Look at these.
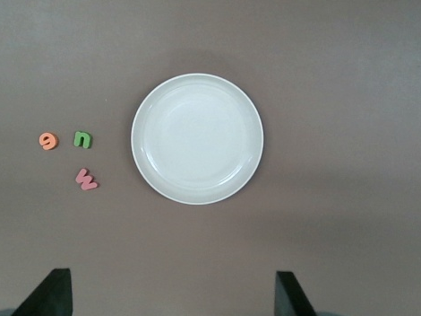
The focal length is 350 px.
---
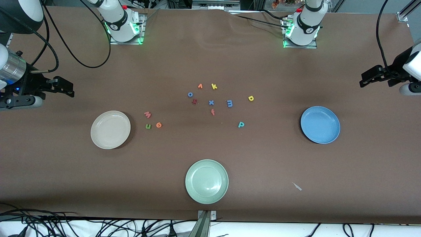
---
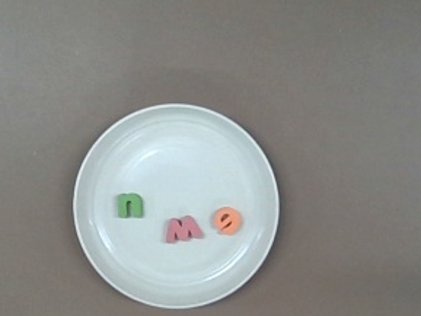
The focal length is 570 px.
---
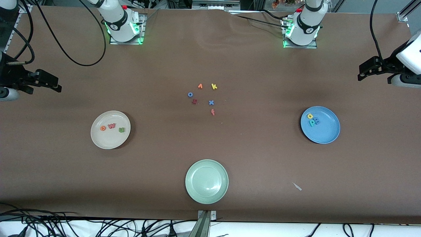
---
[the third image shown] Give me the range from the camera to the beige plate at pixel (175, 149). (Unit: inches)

21.8in

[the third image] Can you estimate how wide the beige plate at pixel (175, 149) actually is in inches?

7.8in

